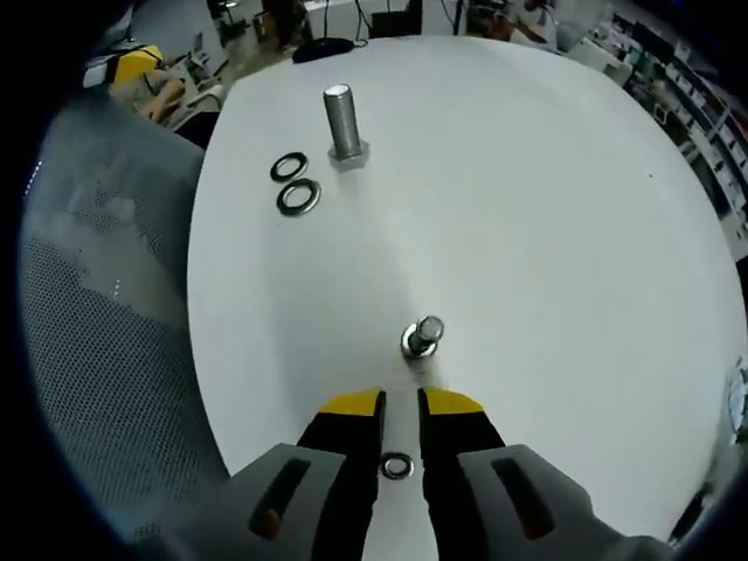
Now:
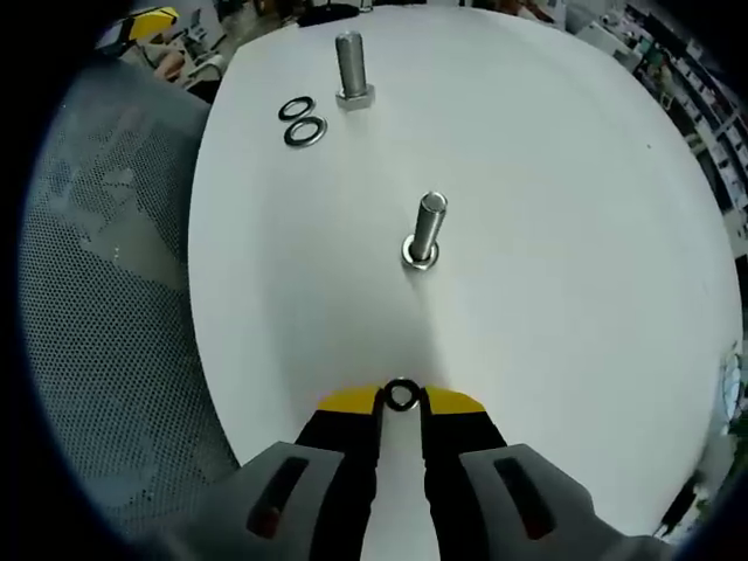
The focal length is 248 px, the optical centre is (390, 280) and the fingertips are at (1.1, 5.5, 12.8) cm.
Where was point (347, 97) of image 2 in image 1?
[340, 157]
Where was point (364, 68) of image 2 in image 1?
[356, 125]
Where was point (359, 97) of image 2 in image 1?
[353, 157]
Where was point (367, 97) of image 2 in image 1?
[361, 157]
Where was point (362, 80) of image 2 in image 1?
[355, 138]
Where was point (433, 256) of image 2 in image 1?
[431, 347]
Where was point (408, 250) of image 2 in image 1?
[407, 341]
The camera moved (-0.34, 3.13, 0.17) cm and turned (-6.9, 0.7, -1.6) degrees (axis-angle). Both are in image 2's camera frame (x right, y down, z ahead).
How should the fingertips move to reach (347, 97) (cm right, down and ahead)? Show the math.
In image 1: (340, 157)
Lens distortion: too large to triangulate
Depth: about 16.3 cm
Right of the camera: about -3.6 cm
Down from the camera: about -15.2 cm
Offset = (right, down, depth) - fingertips = (-3.6, -15.2, 16.3) - (1.1, 5.5, 12.8) = (-4.7, -20.7, 3.5) cm
Between the fingers? no
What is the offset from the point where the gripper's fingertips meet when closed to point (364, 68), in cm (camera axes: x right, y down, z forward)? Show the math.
In image 1: (356, 125)
Lens distortion: too large to triangulate
Depth: about 13.9 cm
Right of the camera: about -2.1 cm
Down from the camera: about -16.5 cm
Offset = (right, down, depth) - fingertips = (-2.1, -16.5, 13.9) - (1.1, 5.5, 12.8) = (-3.2, -22.0, 1.1) cm
Between the fingers? no
